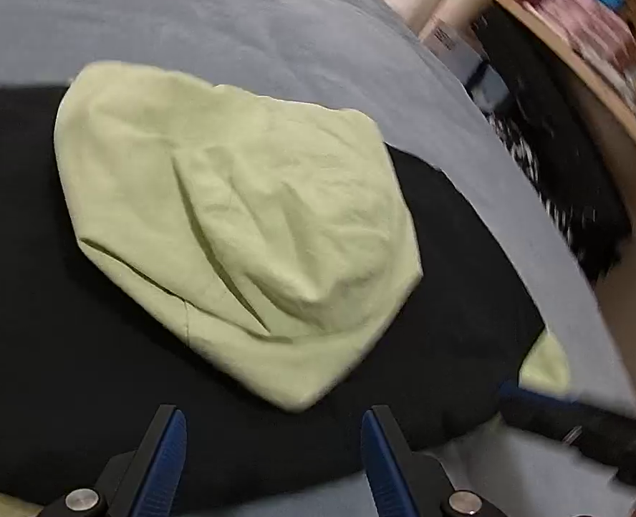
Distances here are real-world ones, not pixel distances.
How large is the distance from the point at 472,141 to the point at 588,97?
2.217ft

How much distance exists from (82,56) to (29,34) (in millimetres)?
65

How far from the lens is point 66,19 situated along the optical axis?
342 mm

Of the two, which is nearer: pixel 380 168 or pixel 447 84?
pixel 380 168

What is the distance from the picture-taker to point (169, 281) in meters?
0.208

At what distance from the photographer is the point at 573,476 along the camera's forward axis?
0.350 meters

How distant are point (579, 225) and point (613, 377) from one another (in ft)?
1.786

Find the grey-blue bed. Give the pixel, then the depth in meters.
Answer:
(55, 0), 0.352 meters

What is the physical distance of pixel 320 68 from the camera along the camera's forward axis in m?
0.549

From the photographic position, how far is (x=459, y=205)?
0.485 metres

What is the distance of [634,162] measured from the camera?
1.004 metres

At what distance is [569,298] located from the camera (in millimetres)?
584

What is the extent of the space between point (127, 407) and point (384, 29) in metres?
0.898

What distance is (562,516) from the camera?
308 millimetres

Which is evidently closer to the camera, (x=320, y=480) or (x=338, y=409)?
(x=320, y=480)

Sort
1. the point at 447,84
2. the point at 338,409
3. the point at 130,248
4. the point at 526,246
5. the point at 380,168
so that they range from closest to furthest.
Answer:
the point at 130,248 → the point at 338,409 → the point at 380,168 → the point at 526,246 → the point at 447,84

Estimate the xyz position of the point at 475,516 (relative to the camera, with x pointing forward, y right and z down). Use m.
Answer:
(0.067, 0.030, 0.046)

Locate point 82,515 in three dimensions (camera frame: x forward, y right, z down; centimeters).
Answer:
(6.0, -4.1, 4.5)
